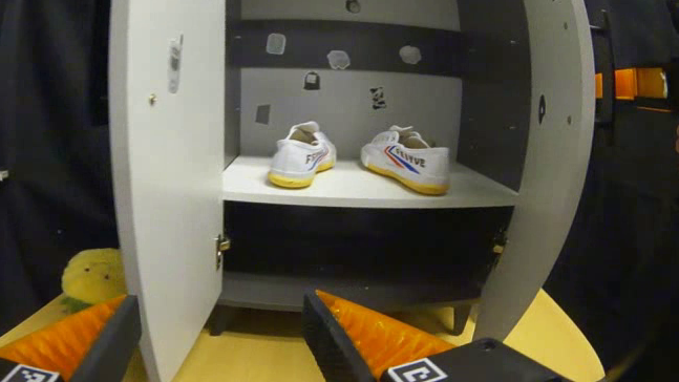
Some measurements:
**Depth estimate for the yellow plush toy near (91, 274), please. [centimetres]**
48.4 centimetres

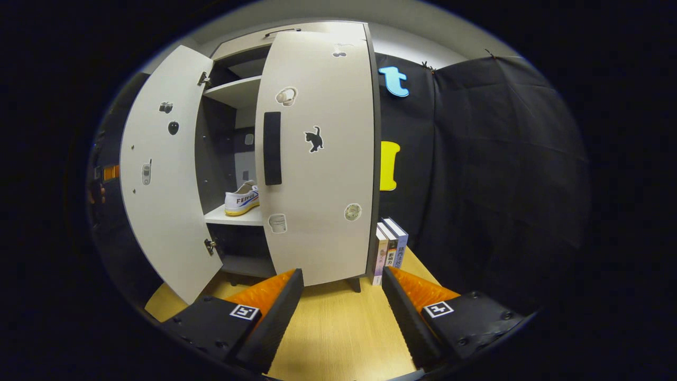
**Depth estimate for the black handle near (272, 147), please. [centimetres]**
26.8 centimetres

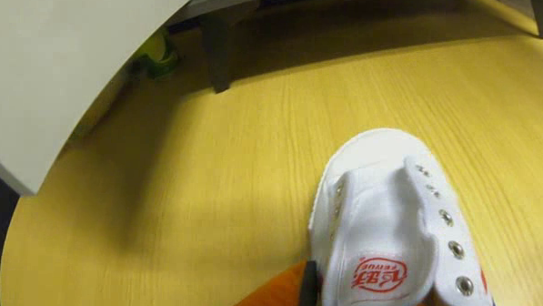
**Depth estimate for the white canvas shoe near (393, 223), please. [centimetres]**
12.5 centimetres

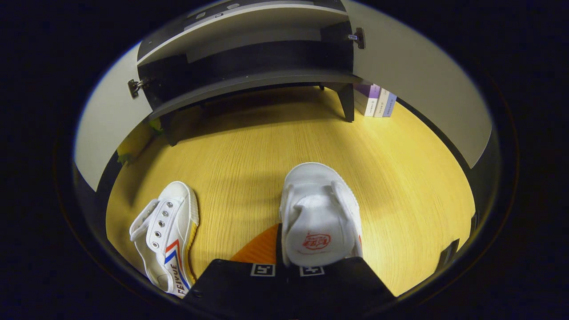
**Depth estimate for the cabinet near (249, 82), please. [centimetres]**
19.5 centimetres

